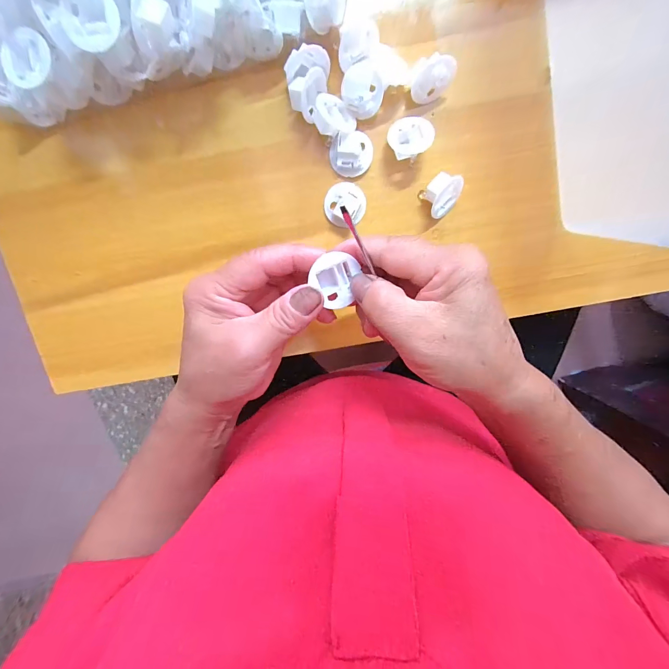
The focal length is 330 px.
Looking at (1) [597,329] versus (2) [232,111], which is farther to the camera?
(1) [597,329]

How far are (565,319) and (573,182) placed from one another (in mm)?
161

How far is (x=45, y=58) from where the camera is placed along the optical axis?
8.02 inches

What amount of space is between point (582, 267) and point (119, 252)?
39.5 cm

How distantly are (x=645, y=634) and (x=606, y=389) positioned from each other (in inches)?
28.42

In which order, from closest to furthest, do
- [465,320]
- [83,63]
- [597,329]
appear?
1. [465,320]
2. [83,63]
3. [597,329]

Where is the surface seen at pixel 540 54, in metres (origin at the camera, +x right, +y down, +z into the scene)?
(0.151, -0.206, 0.246)

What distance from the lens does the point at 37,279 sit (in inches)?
11.44

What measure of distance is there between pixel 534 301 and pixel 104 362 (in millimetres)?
385

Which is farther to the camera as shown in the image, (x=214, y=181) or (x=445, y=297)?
(x=214, y=181)

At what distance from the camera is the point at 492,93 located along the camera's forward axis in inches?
9.95

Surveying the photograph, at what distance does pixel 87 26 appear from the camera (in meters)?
0.20

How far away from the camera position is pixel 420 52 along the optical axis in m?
0.24

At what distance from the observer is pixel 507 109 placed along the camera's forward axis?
256 millimetres

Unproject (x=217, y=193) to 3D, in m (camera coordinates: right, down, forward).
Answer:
(-0.099, -0.120, 0.282)

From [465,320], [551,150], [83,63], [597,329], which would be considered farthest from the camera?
[597,329]

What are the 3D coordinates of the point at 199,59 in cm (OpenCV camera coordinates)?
(-9.3, -18.9, 23.0)

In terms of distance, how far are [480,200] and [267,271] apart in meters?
0.19

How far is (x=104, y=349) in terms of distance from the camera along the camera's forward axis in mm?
304

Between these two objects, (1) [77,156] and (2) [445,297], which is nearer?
(2) [445,297]

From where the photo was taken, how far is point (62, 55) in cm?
20.4

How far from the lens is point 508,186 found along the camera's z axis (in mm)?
270

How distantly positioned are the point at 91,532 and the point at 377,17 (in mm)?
428
